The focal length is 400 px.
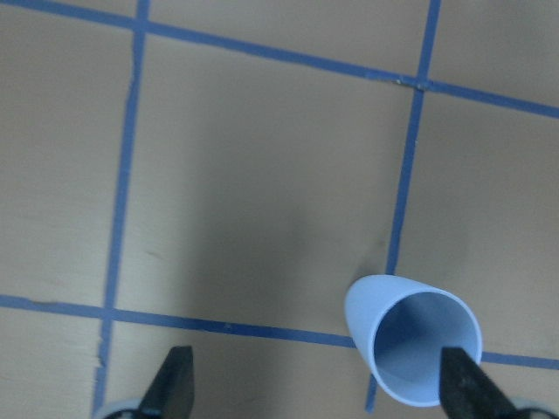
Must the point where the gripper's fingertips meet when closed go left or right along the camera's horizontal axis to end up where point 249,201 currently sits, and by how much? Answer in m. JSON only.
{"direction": "left", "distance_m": 0.044}

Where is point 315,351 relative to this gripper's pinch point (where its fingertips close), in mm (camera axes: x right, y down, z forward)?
(20, 82, 237)

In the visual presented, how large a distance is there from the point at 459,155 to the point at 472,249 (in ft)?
0.313

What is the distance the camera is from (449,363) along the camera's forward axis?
0.452ft

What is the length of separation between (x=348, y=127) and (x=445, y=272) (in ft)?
0.576

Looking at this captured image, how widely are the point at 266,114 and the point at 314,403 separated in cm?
28.7

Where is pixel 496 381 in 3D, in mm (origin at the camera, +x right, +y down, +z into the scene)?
(221, 180, 418)

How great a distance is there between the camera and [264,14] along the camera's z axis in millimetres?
379

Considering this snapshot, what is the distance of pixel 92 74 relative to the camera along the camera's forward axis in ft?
1.204

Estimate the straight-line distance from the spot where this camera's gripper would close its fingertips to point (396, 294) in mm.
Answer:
166

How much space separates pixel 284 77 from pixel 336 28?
69 mm

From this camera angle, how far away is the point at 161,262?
38.0 cm

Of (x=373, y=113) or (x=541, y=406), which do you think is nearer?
(x=373, y=113)

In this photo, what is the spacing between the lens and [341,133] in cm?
39.1

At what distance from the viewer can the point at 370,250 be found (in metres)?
0.399

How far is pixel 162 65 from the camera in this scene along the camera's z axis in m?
0.373

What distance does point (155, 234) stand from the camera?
37.8cm

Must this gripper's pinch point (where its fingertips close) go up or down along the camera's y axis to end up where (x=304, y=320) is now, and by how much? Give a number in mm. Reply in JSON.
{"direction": "down", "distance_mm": 51}

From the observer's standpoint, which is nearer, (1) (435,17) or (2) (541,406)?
(1) (435,17)

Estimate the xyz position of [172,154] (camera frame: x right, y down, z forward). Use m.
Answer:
(-0.103, -0.050, 0.377)

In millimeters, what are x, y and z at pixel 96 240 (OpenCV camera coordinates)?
(-173, 29, 373)

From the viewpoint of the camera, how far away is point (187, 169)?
37.9cm

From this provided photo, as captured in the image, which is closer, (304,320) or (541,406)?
(304,320)

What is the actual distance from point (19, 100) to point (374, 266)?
36.4 cm

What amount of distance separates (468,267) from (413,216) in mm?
79
